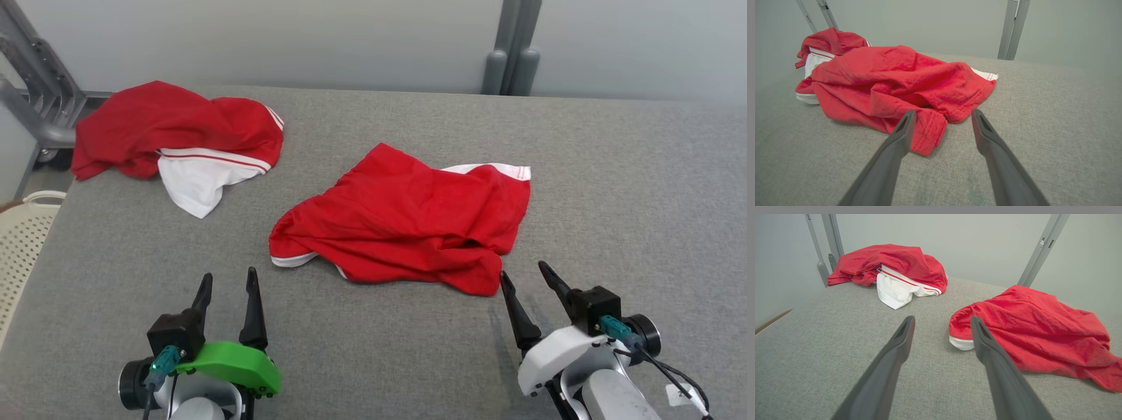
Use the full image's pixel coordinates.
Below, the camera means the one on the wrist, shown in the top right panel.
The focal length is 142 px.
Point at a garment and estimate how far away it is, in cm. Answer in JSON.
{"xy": [892, 77], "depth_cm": 16.5}
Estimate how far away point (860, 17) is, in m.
0.765
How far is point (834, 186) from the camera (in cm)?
15.0
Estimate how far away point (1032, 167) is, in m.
0.145
